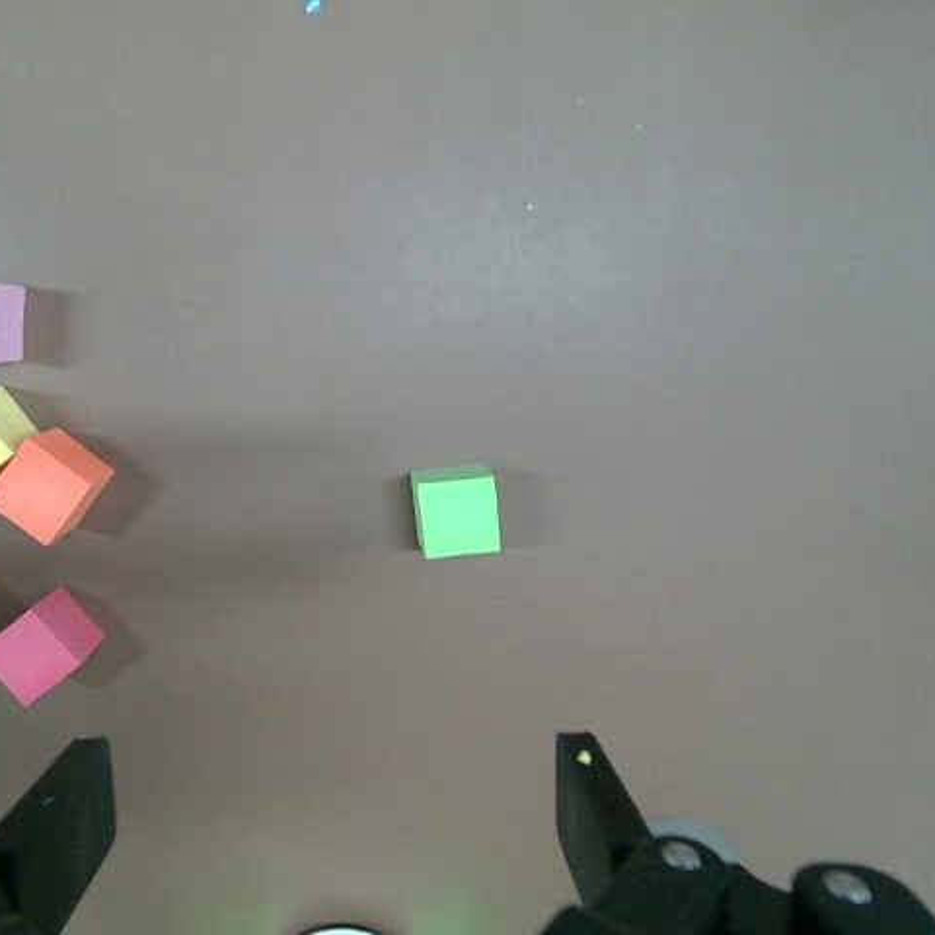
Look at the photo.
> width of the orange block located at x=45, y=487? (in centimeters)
6.6 centimetres
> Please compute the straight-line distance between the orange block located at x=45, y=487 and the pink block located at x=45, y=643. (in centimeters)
Somewhere around 12.6 centimetres.
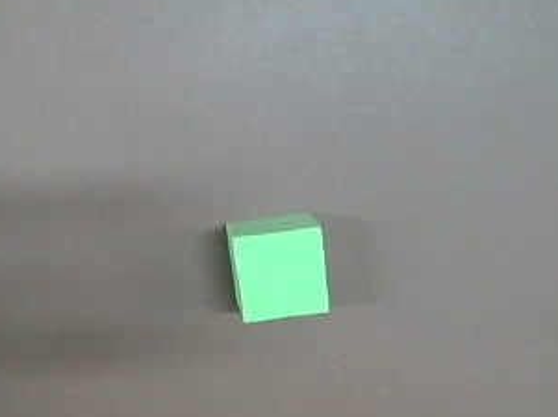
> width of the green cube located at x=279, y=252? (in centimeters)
6.0 centimetres
